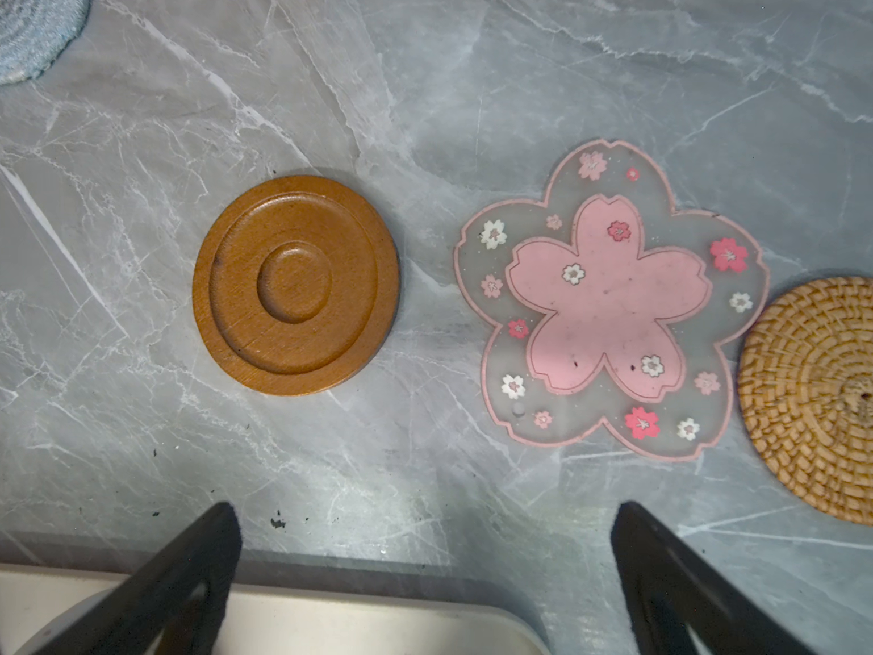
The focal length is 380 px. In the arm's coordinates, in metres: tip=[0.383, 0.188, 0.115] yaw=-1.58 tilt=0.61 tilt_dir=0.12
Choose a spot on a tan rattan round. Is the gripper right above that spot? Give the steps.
Tan rattan round: pixel (859, 400)
Spot straight below the gripper: (439, 439)
Offset right in the image ≈ 0.197 m
Offset up in the image ≈ 0.018 m
Image right, in the arm's axes = (cos(yaw), sin(yaw)) = (cos(-1.58), sin(-1.58)) = (-0.009, -1.000)
Image up, in the arm's axes = (-sin(yaw), cos(yaw)) = (1.000, -0.009)
Move = offset right × image right + offset up × image up = 0.197 × (-0.009, -1.000) + 0.018 × (1.000, -0.009) = (0.016, -0.197) m
Goal = tip + move = (0.383, 0.188) + (0.016, -0.197) = (0.399, -0.009) m
Distance to move = √(0.016² + (-0.197)²) = 0.198 m
Lined up (within 0.02 m)? 0.198 ≥ 0.02, so no
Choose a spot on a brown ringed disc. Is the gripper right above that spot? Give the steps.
Brown ringed disc: pixel (296, 284)
Spot straight below the gripper: (439, 439)
Offset right in the image ≈ -0.076 m
Offset up in the image ≈ 0.075 m
Image right, in the arm's axes = (cos(yaw), sin(yaw)) = (cos(-1.58), sin(-1.58)) = (-0.009, -1.000)
Image up, in the arm's axes = (-sin(yaw), cos(yaw)) = (1.000, -0.009)
Move = offset right × image right + offset up × image up = -0.076 × (-0.009, -1.000) + 0.075 × (1.000, -0.009) = (0.076, 0.075) m
Goal = tip + move = (0.383, 0.188) + (0.076, 0.075) = (0.459, 0.263) m
Distance to move = √(0.076² + 0.075²) = 0.107 m
Lined up (within 0.02 m)? 0.107 ≥ 0.02, so no
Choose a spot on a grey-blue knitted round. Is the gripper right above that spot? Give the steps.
Grey-blue knitted round: pixel (4, 23)
Spot straight below the gripper: (439, 439)
Offset right in the image ≈ -0.265 m
Offset up in the image ≈ 0.234 m
Image right, in the arm's axes = (cos(yaw), sin(yaw)) = (cos(-1.58), sin(-1.58)) = (-0.009, -1.000)
Image up, in the arm's axes = (-sin(yaw), cos(yaw)) = (1.000, -0.009)
Move = offset right × image right + offset up × image up = -0.265 × (-0.009, -1.000) + 0.234 × (1.000, -0.009) = (0.236, 0.263) m
Goal = tip + move = (0.383, 0.188) + (0.236, 0.263) = (0.619, 0.451) m
Distance to move = √(0.236² + 0.263²) = 0.353 m
Lined up (within 0.02 m)? 0.353 ≥ 0.02, so no
